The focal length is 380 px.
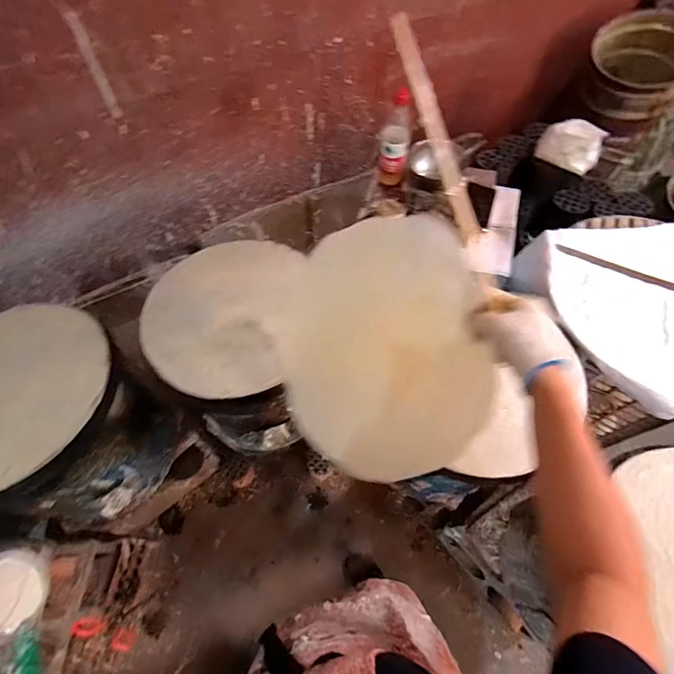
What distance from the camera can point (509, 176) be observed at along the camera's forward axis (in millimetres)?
1083

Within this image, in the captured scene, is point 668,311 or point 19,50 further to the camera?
point 668,311

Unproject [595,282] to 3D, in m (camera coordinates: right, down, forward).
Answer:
(0.562, -0.119, 0.850)

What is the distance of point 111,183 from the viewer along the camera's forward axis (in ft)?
2.92

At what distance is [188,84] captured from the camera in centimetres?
81.2

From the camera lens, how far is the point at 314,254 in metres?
0.64

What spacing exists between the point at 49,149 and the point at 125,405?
551mm

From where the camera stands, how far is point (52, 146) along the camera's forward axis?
0.75 metres

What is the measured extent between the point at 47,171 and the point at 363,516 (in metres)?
1.31

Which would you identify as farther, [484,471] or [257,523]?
[257,523]

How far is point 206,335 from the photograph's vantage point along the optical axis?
2.353ft

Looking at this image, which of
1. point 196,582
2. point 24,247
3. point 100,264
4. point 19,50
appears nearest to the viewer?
point 19,50

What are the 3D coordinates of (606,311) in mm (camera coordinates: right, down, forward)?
(567, -52, 821)

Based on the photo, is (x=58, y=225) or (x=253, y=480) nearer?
(x=58, y=225)

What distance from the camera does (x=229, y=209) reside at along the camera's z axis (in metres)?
1.12

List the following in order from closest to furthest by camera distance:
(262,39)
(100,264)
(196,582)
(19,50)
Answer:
(19,50) < (262,39) < (100,264) < (196,582)

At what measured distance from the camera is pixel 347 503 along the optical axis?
1.31 metres

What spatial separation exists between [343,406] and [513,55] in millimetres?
1290

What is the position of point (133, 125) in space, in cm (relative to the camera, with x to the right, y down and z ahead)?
(-44.0, -45.4, 80.1)

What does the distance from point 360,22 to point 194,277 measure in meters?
0.69

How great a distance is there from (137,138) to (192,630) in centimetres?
135.7

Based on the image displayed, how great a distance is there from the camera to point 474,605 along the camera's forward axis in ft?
3.74

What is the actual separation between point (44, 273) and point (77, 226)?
7.38 inches
